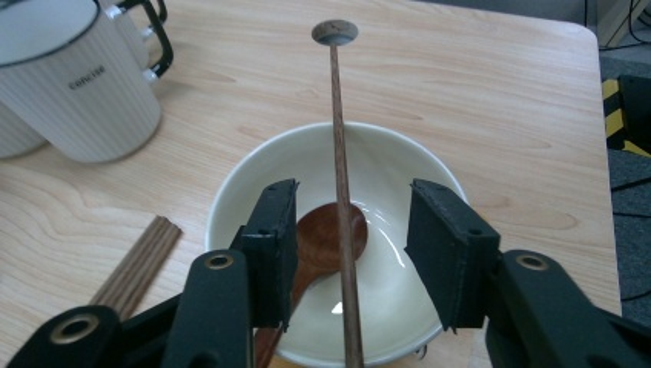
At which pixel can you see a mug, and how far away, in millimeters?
(79, 85), 212 millimeters

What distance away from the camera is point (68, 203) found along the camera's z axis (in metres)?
0.25

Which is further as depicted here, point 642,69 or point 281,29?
point 642,69

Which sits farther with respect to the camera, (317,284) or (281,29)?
(281,29)

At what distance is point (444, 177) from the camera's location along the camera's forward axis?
162 mm

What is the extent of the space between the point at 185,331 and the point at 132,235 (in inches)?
8.33

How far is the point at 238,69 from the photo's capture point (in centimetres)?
32.8

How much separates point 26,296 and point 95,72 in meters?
0.15

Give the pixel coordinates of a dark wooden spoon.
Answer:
(323,233)

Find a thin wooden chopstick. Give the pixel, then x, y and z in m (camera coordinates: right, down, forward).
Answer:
(338, 138), at (0.007, -0.023, 0.172)

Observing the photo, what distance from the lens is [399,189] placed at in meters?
0.19

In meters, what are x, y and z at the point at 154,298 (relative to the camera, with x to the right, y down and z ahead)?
(-0.105, 0.071, 0.205)

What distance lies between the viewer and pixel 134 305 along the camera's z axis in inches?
7.95

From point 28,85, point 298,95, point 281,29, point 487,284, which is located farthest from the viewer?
point 281,29

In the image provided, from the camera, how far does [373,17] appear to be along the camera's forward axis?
365 mm

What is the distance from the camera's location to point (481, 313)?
7.4 centimetres

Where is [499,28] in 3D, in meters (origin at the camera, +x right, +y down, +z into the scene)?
(0.180, -0.160, 0.339)

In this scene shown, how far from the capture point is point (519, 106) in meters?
0.28

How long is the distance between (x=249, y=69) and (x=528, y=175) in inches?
10.22

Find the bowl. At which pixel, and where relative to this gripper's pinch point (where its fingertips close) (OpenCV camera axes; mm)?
(399, 154), offset (32, -22, 67)

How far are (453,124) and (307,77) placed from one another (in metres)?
0.14
